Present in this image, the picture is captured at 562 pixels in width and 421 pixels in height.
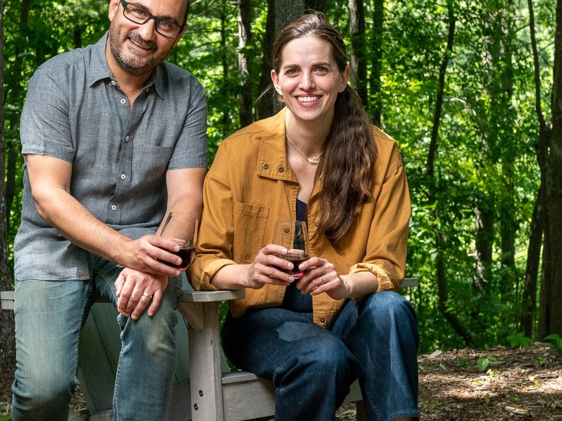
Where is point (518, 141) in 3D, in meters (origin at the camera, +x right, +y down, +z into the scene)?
(3.56, -1.03, 14.45)

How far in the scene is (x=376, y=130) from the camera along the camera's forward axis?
3.31 metres

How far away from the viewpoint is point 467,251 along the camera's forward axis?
15.5 metres

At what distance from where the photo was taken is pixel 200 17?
49.3 ft

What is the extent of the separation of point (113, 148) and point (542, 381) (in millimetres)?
2887

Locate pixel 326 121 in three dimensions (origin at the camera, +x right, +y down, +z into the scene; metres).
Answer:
(0.16, -0.31, 3.25)

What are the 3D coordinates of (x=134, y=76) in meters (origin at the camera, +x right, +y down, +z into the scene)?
(-0.50, -0.45, 3.17)

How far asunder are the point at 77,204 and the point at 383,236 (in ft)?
3.30

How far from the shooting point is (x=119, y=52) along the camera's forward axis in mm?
3123

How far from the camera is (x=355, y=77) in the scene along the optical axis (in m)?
14.1

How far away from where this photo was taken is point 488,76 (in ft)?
47.4

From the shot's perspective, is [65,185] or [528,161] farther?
[528,161]

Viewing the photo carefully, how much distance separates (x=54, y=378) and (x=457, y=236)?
39.4 feet

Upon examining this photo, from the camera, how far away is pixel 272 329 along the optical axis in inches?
121

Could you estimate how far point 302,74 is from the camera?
10.2ft

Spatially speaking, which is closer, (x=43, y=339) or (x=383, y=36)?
(x=43, y=339)

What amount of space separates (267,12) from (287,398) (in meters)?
11.2

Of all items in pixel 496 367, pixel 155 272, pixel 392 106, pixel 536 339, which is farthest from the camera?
pixel 392 106

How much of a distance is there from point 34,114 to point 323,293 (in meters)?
1.11

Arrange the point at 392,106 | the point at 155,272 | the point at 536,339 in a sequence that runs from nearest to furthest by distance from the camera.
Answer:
1. the point at 155,272
2. the point at 536,339
3. the point at 392,106

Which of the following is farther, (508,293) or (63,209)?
(508,293)

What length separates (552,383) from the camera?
493 cm

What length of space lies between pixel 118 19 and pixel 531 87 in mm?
14333
